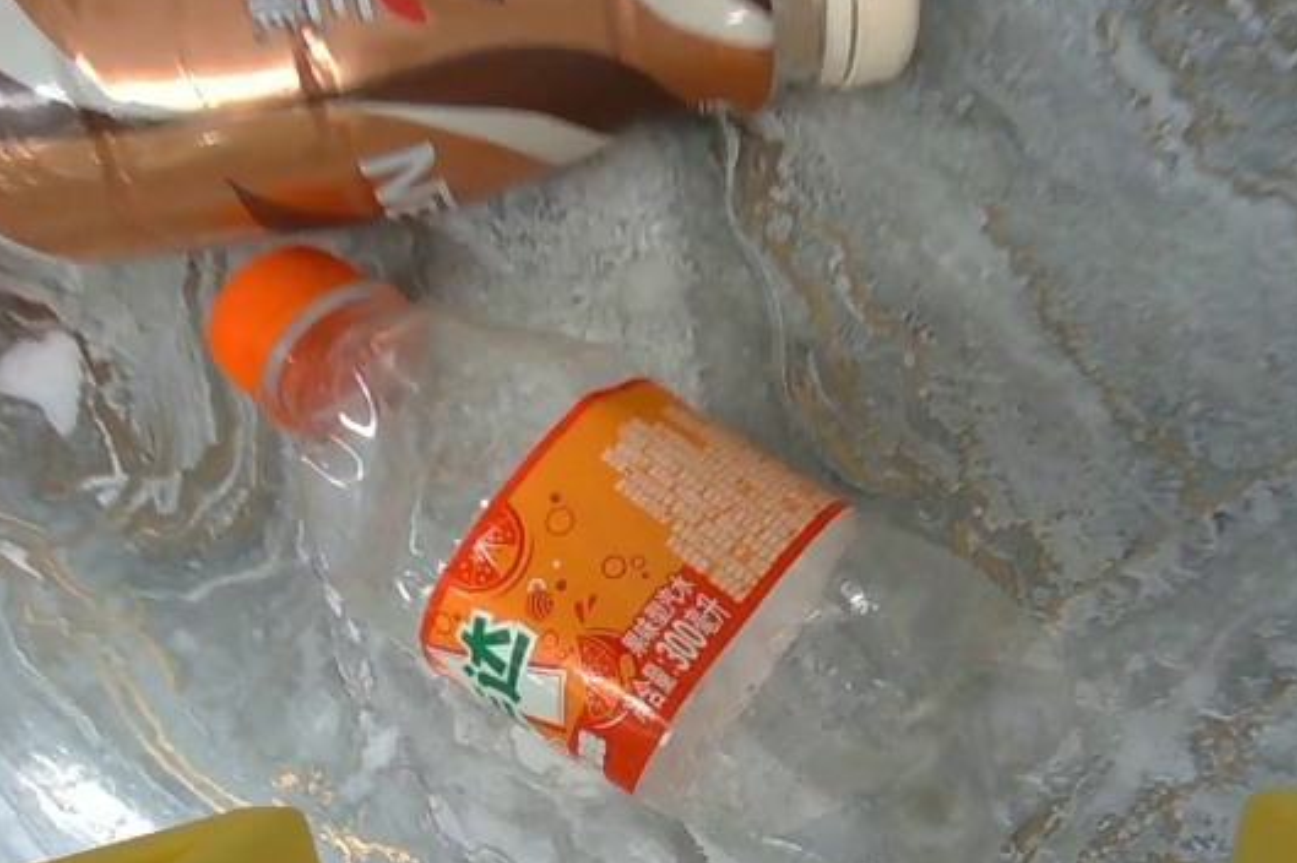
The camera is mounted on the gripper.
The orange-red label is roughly 0.040 m across.
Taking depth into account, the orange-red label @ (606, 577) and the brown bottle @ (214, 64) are 0.097 m apart.
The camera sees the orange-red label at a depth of 0.135 m.
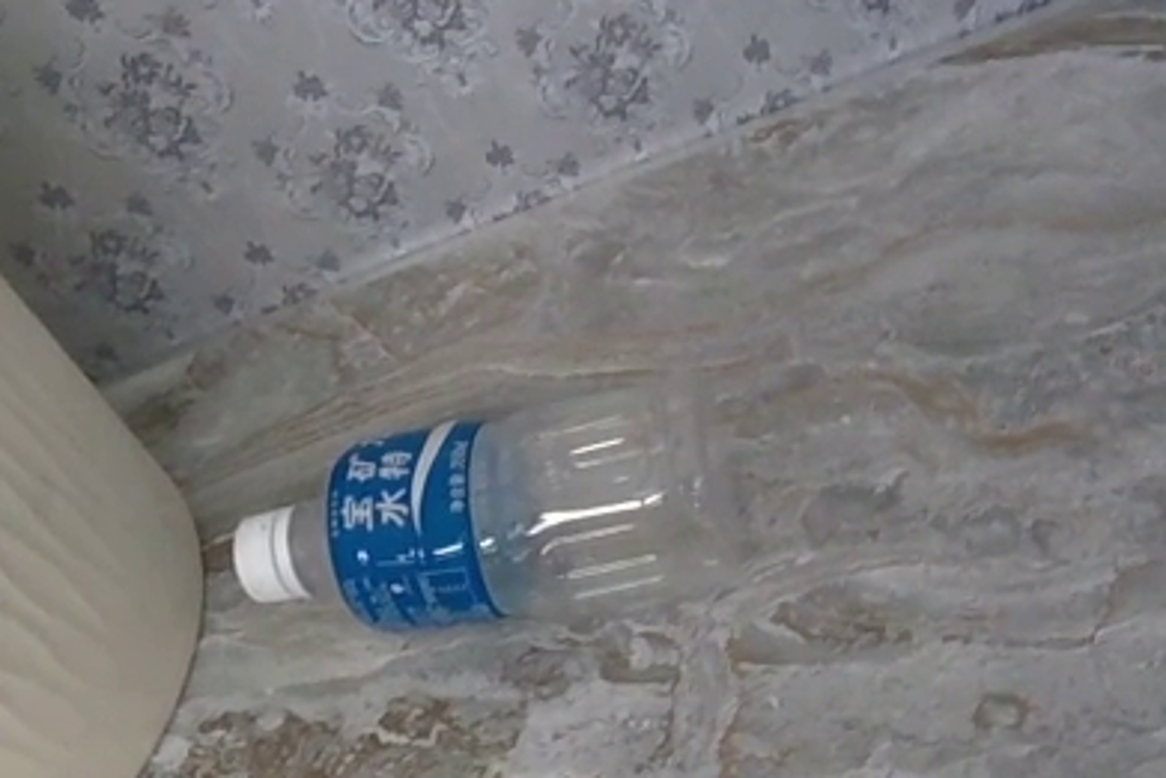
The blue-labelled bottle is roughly 0.060 m across.
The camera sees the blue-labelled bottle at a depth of 0.399 m.
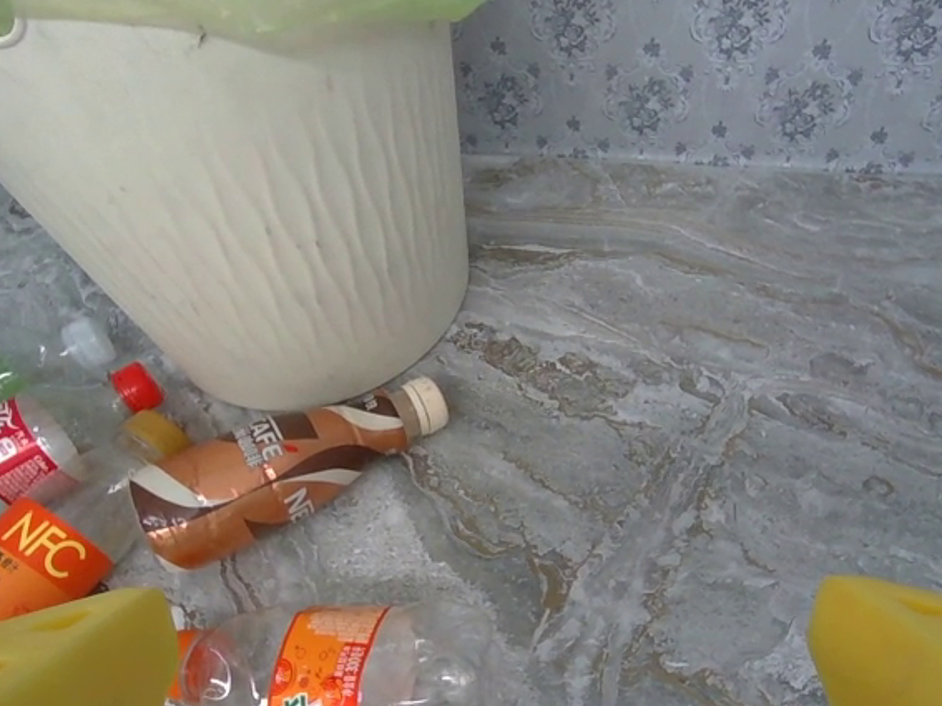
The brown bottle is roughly 0.053 m across.
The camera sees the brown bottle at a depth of 0.310 m.
